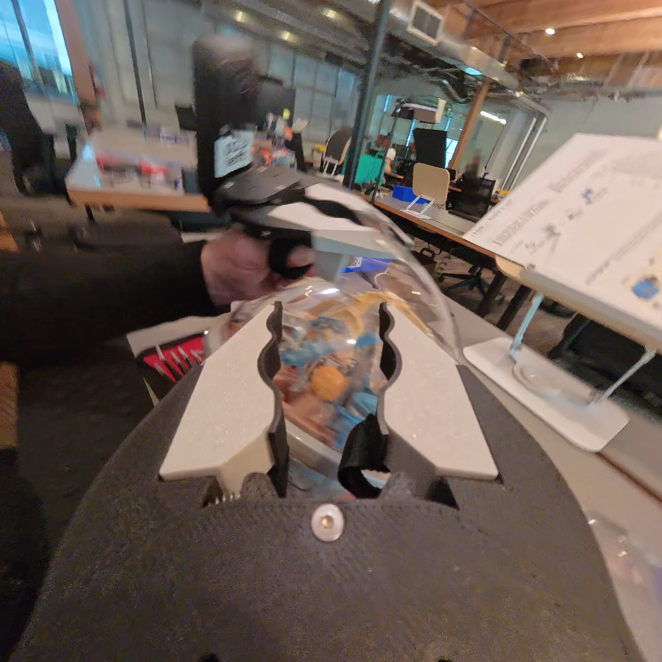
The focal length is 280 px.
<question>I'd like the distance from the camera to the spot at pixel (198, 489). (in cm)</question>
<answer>5.8 centimeters</answer>
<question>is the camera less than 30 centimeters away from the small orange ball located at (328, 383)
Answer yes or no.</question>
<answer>yes</answer>
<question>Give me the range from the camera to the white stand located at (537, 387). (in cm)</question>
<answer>45.7 centimeters</answer>
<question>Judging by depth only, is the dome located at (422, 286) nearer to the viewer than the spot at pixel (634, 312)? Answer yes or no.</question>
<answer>yes</answer>
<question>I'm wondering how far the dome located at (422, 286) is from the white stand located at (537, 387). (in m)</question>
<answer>0.400 meters</answer>
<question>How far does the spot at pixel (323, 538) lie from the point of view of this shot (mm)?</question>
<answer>48 millimeters</answer>
